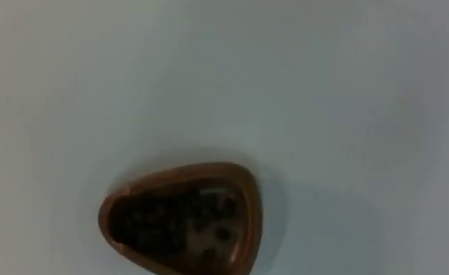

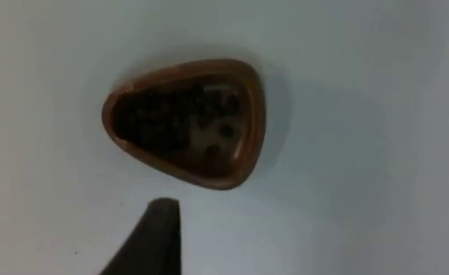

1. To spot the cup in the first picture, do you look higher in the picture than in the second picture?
No.
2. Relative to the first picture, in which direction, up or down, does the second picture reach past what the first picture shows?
Down.
